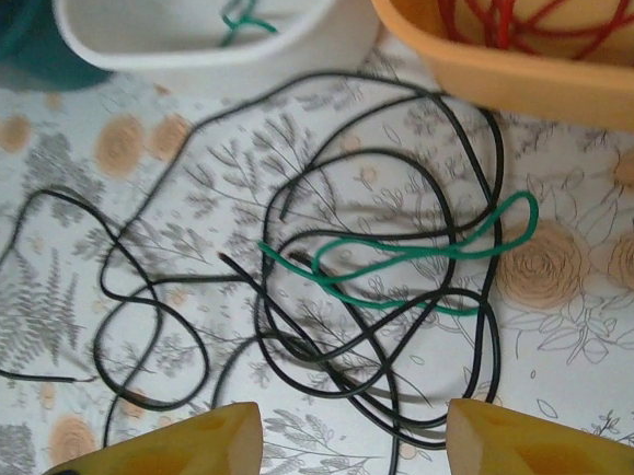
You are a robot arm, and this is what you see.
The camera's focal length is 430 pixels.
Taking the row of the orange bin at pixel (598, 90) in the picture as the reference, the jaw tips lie below it.
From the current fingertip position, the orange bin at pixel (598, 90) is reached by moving 76 mm to the right, 64 mm up and 70 mm forward.
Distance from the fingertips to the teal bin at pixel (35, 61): 275 mm.
